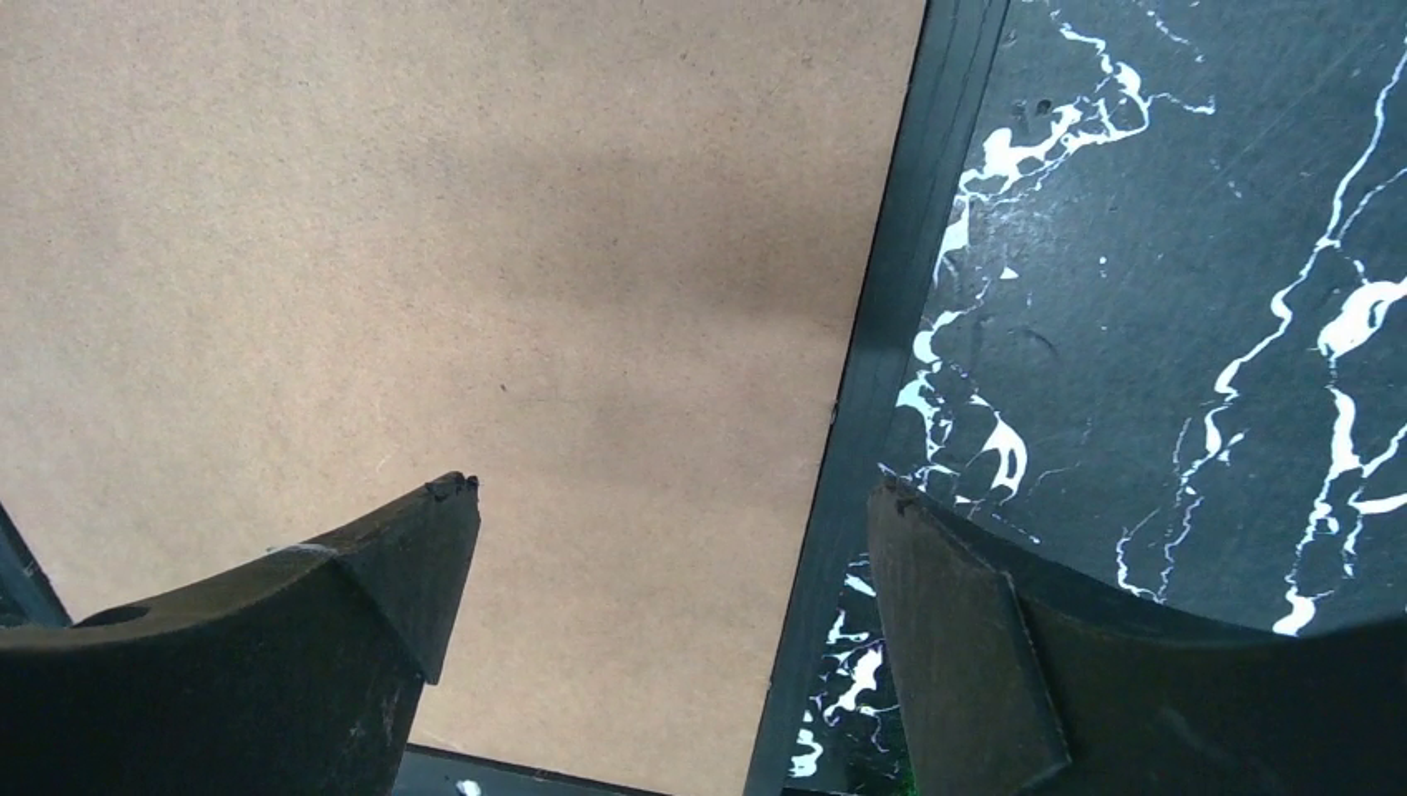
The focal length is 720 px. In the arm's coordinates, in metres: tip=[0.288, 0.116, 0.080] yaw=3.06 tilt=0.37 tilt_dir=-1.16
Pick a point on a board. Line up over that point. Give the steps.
Board: at (415, 247)
Where the gripper would land: (715, 347)
Error right in the image: about -0.086 m
Error up in the image: about 0.025 m
Image right, in the arm's axes = (cos(yaw), sin(yaw)) = (cos(3.06), sin(3.06)) = (-0.997, 0.082)
Image up, in the arm's axes = (-sin(yaw), cos(yaw)) = (-0.082, -0.997)
Move = error right * image right + error up * image up = -0.086 * (-0.997, 0.082) + 0.025 * (-0.082, -0.997) = (0.084, -0.032) m
Goal = tip + move = (0.288, 0.116) + (0.084, -0.032) = (0.372, 0.084) m
Length of the move = sqrt(0.084^2 + (-0.032)^2) = 0.090 m
Already lined up (within 0.02 m)? 0.090 >= 0.02, so no
